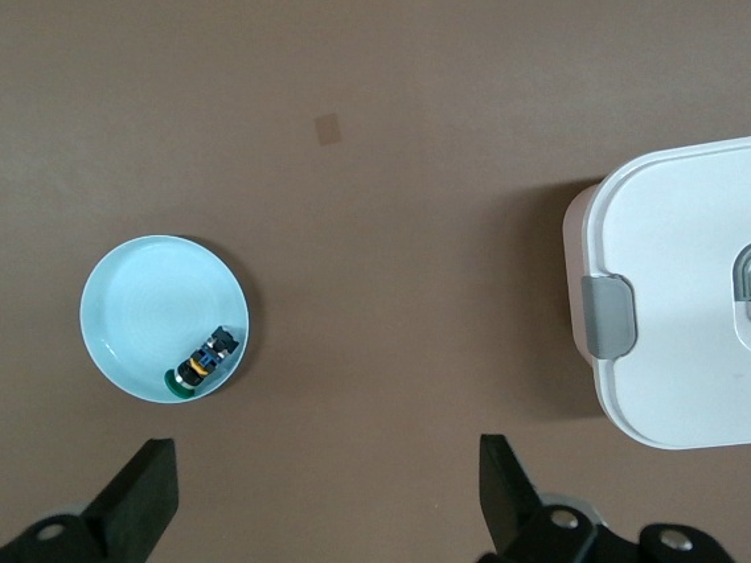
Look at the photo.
The light blue plate located at 158,295 less wide than 7.8cm?
no
What's the range from the camera to the light blue plate located at 158,295 in centimeters?
56cm
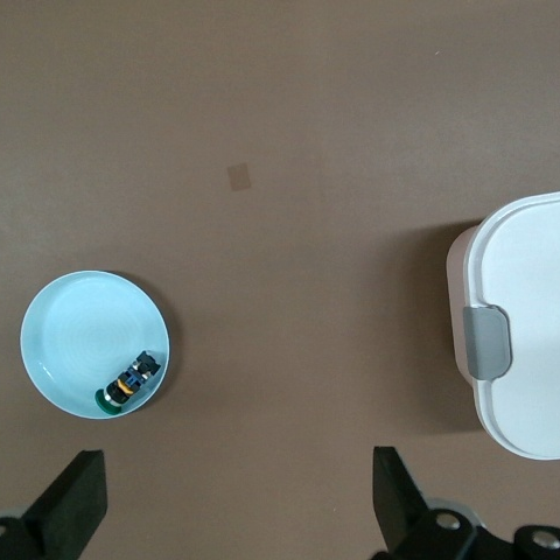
What's the range from the camera to the light blue plate located at 89,323 in centimeters?
56cm
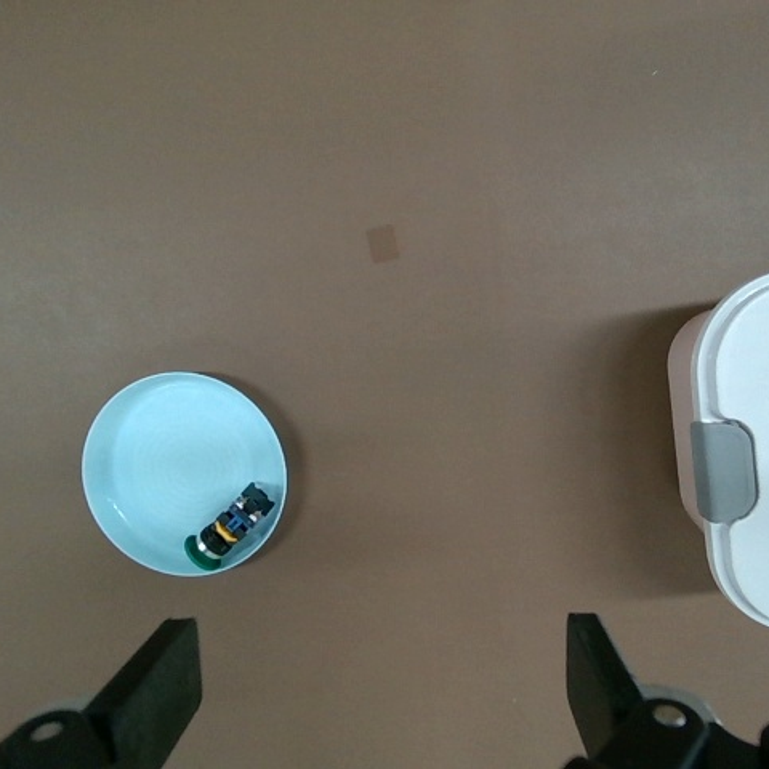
What's the range from the camera to the light blue plate located at 181,441 in centimeters?
56cm
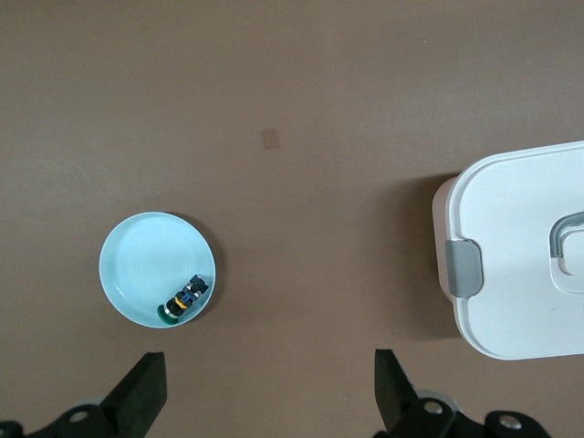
What's the range from the camera to the light blue plate located at 155,251 in centimeters?
56cm
